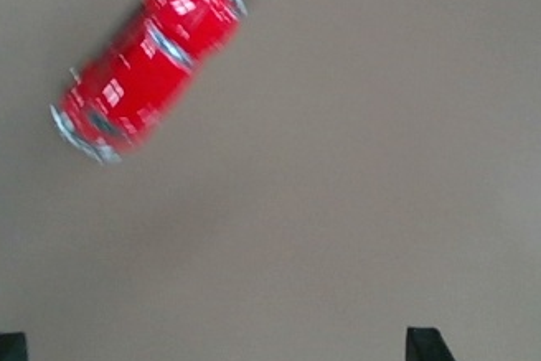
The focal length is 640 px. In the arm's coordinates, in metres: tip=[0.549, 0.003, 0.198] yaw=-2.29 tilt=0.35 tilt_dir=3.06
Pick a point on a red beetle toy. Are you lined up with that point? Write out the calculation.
Red beetle toy: at (117, 98)
Going straight down, the gripper lands at: (164, 101)
Error right in the image ≈ -0.023 m
Error up in the image ≈ 0.004 m
Image right, in the arm's axes = (cos(yaw), sin(yaw)) = (cos(-2.29), sin(-2.29)) = (-0.659, -0.752)
Image up, in the arm's axes = (-sin(yaw), cos(yaw)) = (0.752, -0.659)
Move = error right × image right + error up × image up = -0.023 × (-0.659, -0.752) + 0.004 × (0.752, -0.659) = (0.018, 0.015) m
Target = tip + move = (0.549, 0.003) + (0.018, 0.015) = (0.567, 0.018) m
Distance to move = √(0.018² + 0.015²) = 0.023 m
Lined up (within 0.02 m)? 0.023 ≥ 0.02, so no
